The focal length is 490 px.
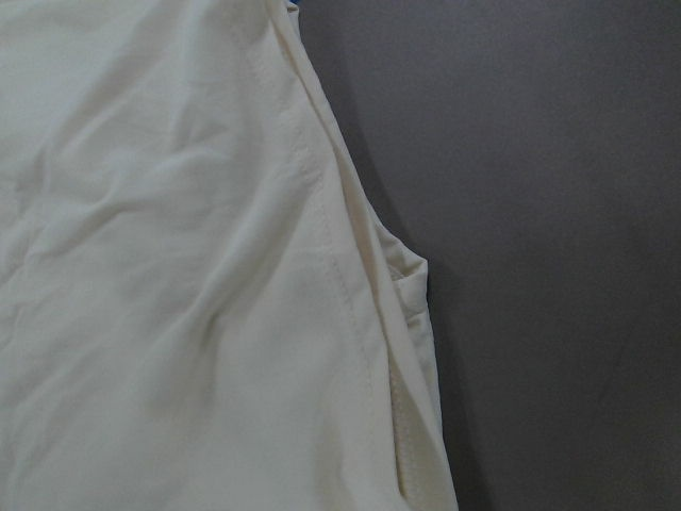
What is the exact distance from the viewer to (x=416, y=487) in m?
0.211

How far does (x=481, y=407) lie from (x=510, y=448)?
20 mm

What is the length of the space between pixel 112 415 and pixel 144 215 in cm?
10.6

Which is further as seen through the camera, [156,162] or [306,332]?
[156,162]

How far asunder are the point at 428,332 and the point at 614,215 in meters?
0.092

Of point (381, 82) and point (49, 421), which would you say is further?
point (49, 421)

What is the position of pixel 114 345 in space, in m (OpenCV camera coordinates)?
(-0.120, 0.048, 0.259)

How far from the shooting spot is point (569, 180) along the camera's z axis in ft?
0.693

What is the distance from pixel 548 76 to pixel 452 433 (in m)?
0.163

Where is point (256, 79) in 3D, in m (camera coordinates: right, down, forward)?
(-0.043, -0.089, 0.252)

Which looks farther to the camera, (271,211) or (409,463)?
(271,211)

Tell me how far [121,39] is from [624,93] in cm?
25.5

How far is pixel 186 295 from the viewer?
0.246m

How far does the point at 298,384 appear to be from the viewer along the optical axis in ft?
0.745

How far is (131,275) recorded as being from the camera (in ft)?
0.844

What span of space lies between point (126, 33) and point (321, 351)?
205 millimetres

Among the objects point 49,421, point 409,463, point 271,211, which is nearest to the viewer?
point 409,463

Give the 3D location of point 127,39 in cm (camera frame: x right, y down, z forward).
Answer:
(-11.8, -11.8, 27.1)

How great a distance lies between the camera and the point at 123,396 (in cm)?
25.5

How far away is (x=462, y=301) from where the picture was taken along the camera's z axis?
0.220 meters

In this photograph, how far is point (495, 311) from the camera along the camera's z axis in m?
0.216

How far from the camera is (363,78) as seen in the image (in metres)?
0.244

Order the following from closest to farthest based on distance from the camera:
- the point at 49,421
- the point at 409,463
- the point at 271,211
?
1. the point at 409,463
2. the point at 271,211
3. the point at 49,421
